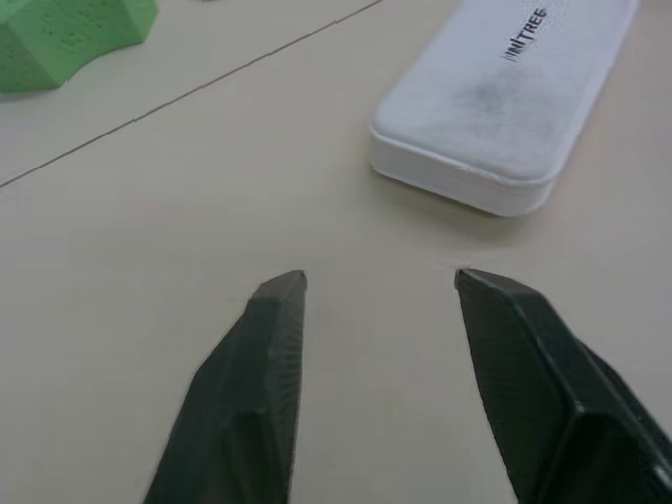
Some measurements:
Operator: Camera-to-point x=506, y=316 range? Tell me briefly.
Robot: Estimated at 7.2 centimeters.
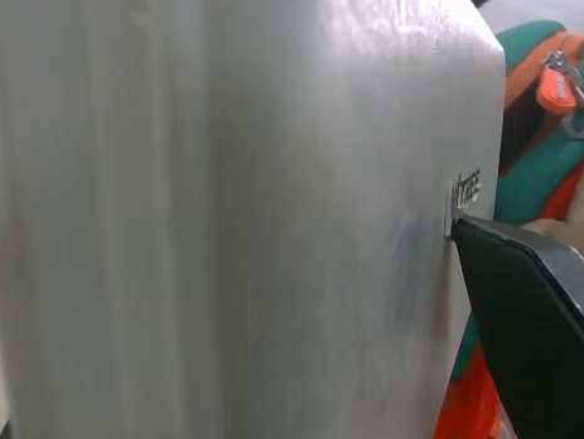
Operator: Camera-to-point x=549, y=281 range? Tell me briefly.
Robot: Estimated at 7.1 centimeters.
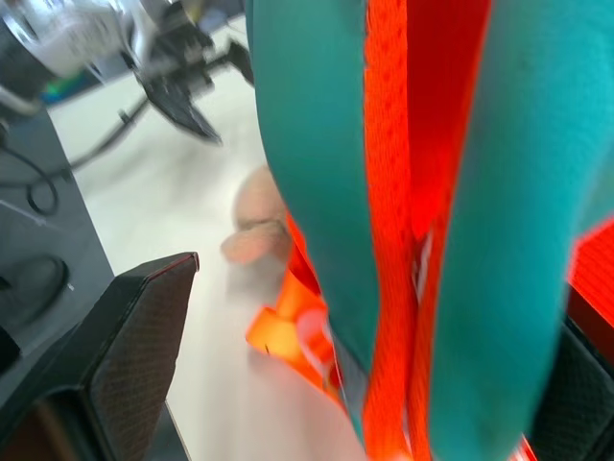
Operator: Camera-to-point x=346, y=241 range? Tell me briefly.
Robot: Estimated at 7.0 centimeters.
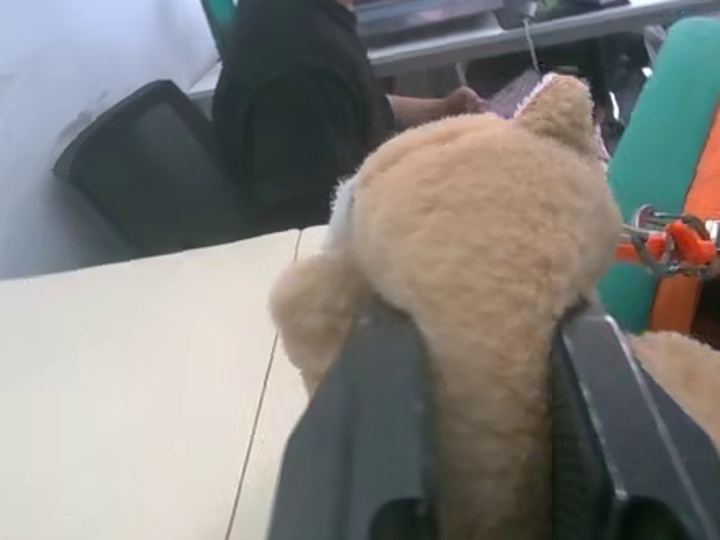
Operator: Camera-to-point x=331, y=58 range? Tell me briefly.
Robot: Estimated at 83.3 centimeters.
